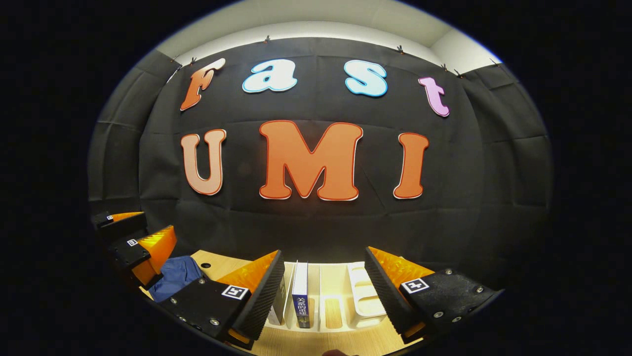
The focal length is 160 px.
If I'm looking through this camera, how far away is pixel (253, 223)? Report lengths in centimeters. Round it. 58
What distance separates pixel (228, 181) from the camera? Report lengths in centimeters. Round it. 54
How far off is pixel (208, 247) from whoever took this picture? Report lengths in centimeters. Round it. 60
